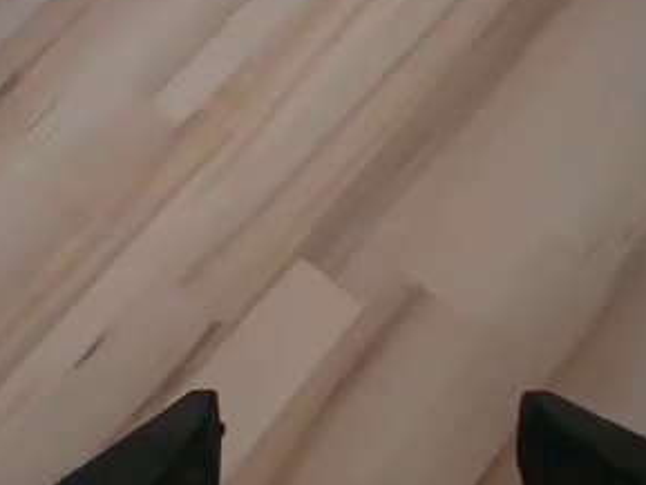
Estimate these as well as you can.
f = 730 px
[request] Point (x=530, y=334) and point (x=177, y=280): distance (m)? Digits only.
[reply] 0.177
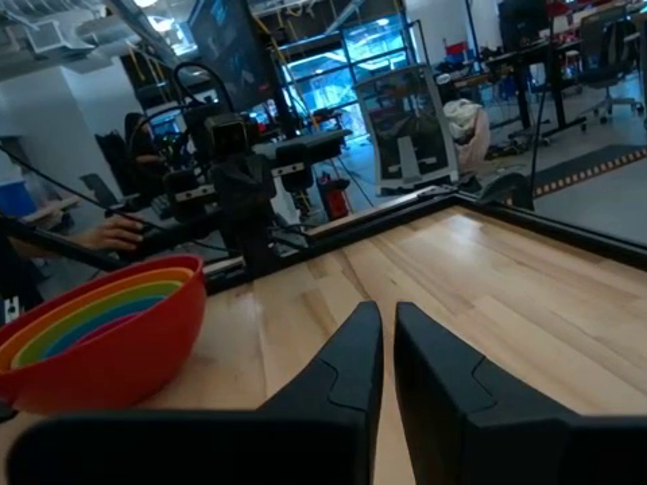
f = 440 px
[request] Point (x=117, y=70) and point (x=143, y=354): distance (m)? Digits only.
[reply] 5.460
